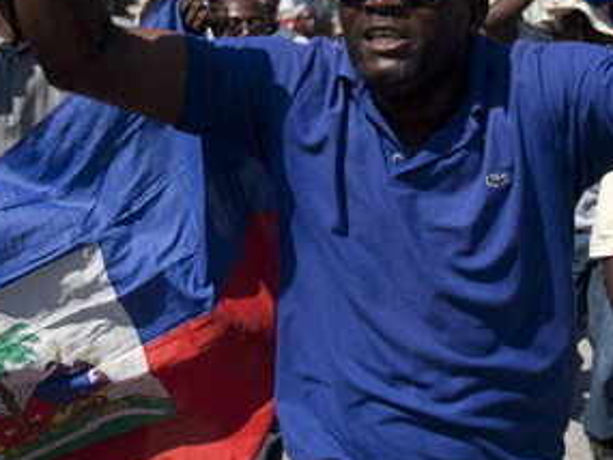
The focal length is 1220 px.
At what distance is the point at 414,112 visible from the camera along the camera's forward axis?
7.24ft

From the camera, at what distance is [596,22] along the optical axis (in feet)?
20.3

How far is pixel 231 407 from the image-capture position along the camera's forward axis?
3.25 m

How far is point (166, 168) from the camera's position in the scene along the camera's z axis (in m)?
3.06

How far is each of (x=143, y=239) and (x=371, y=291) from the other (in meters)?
1.05

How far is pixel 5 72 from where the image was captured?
305 centimetres

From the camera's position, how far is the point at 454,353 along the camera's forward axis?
2145mm

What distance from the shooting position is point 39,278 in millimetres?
3008

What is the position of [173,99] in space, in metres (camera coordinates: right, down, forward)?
(-0.24, -0.23, 2.16)

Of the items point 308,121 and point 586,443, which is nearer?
point 308,121

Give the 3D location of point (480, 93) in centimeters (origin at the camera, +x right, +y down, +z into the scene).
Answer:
(31, -24, 218)

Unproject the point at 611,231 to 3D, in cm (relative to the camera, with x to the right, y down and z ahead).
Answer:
(76, 0, 307)

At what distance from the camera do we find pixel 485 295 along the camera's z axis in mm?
2115

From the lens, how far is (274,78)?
2249 mm

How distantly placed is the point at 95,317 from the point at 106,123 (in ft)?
1.59

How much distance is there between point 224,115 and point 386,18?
13.5 inches

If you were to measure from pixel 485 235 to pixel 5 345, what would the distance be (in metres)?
1.40

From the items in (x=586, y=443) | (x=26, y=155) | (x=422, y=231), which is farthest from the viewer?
(x=586, y=443)

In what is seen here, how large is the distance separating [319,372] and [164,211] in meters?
0.94

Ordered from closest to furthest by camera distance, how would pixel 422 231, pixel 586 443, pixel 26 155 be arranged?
pixel 422 231 < pixel 26 155 < pixel 586 443

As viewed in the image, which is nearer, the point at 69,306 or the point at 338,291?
the point at 338,291

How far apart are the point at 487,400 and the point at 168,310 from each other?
1168 mm
